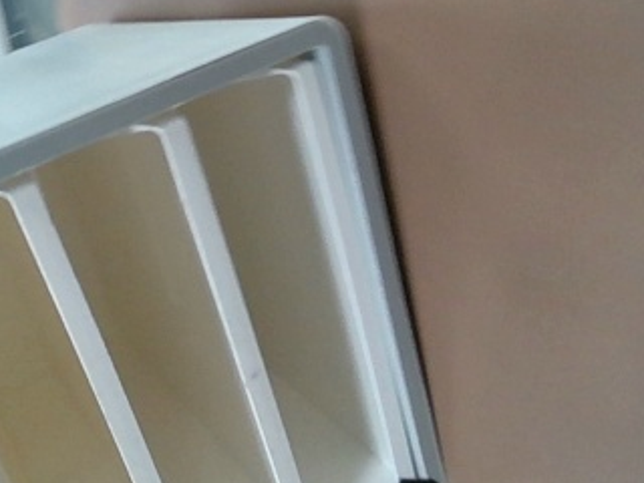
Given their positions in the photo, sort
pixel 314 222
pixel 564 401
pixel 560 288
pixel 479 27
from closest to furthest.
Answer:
pixel 479 27
pixel 560 288
pixel 564 401
pixel 314 222

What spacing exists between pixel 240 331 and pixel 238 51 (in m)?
0.13

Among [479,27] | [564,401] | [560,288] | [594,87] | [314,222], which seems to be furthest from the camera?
[314,222]

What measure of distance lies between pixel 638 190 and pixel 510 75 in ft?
0.20

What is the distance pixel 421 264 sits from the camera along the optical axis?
1.266ft

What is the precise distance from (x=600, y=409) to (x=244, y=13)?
0.868ft

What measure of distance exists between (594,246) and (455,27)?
0.09 m

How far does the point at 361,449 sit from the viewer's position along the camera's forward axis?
47.3cm

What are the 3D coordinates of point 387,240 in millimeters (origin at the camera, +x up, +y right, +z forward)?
(1, 31, 391)

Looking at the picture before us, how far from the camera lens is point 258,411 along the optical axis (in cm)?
37.7

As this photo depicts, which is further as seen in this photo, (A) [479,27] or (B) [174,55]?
(B) [174,55]

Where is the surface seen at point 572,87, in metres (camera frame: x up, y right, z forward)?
(0.050, 0.080, 0.266)

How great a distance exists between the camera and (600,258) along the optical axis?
0.29m

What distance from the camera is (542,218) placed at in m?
0.30

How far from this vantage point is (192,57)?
338mm

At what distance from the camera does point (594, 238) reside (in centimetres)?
28.6

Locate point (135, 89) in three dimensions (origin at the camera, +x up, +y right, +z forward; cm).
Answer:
(6.1, -7.5, 30.5)

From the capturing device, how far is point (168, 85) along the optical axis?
0.30 meters

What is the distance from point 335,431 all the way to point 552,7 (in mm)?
309

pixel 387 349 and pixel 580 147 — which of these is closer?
pixel 580 147

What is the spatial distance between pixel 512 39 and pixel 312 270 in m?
0.18

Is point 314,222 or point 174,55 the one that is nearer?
point 174,55

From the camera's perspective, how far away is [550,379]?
340 mm
